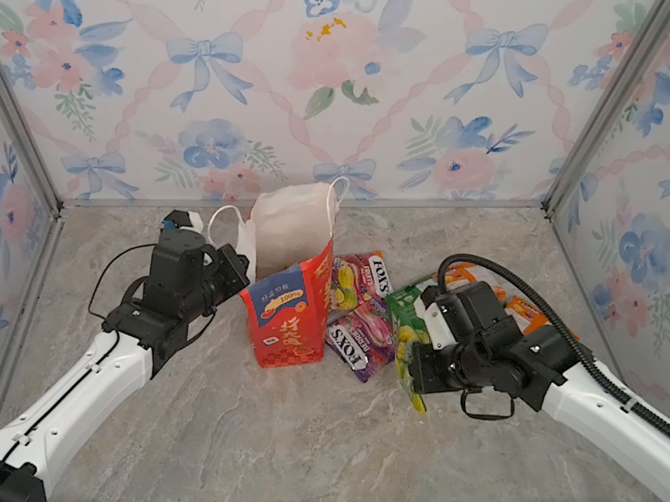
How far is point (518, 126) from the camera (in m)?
1.110
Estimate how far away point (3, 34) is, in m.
0.949
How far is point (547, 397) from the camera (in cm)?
53.5
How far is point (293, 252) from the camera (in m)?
1.020
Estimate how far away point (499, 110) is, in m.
1.079
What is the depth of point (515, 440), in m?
0.886
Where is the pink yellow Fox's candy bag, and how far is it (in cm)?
(359, 280), 106.3 cm
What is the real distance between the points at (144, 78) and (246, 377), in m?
0.611
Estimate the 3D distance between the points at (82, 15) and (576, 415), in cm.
96.4
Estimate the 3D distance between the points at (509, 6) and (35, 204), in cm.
105.8
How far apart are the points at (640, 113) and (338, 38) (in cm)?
58.8
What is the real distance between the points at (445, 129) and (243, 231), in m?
0.556
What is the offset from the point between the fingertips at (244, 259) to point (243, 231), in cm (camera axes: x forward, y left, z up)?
1.6, 0.3, 4.4
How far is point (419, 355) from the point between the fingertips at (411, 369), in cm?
11.0
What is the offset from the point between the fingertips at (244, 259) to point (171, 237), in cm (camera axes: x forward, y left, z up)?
-18.9, 7.9, 2.7
